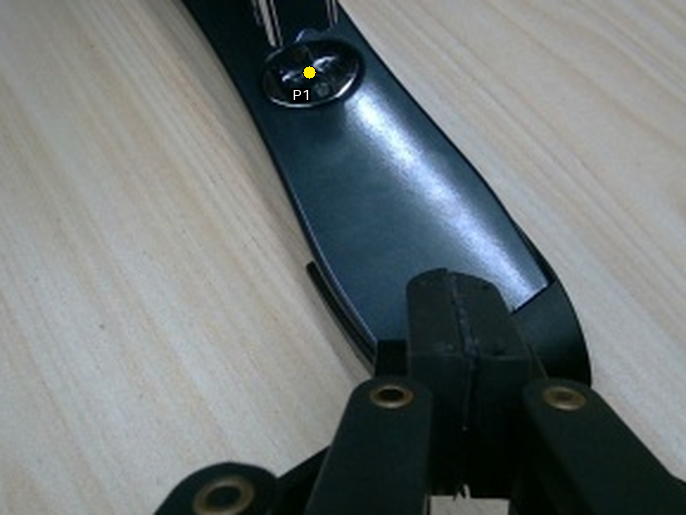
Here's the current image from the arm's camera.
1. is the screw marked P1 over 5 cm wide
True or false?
false
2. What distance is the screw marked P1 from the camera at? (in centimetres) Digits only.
13.9
